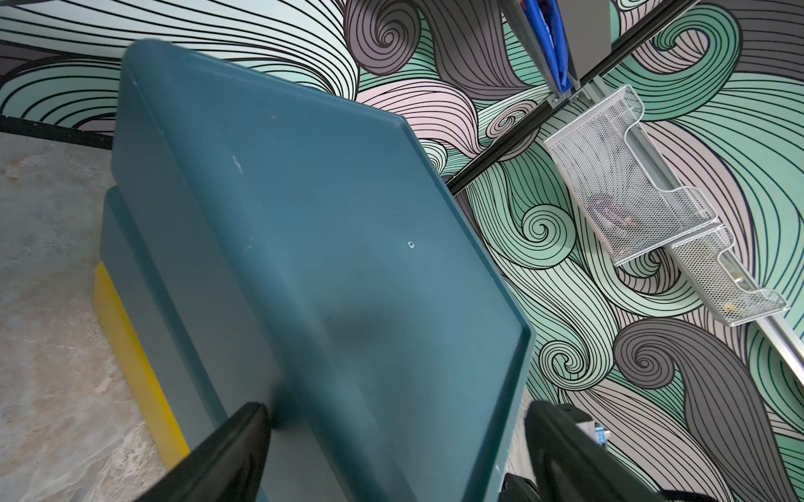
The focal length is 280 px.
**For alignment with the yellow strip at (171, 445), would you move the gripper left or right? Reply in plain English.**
Measured against the claw, the yellow strip at (171, 445) lies left.

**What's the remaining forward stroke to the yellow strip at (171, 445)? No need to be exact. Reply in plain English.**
The axial distance from the jaws to the yellow strip at (171, 445) is 5cm.

